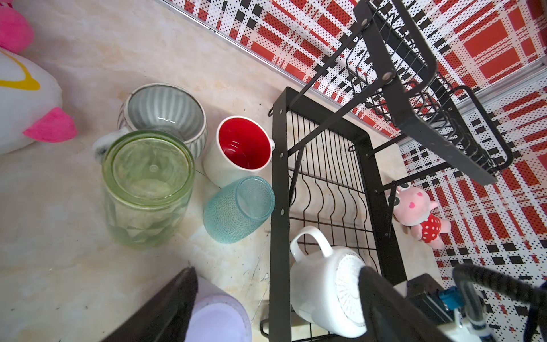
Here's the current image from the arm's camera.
Operator: farther from the fingertips — the teal tumbler or the black dish rack at (327, 185)?
Robot: the black dish rack
Operator: Is the white mug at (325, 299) within 20 cm of the gripper fingertips along a straight line? Write 1 for yes and 0 for no.
Robot: 1
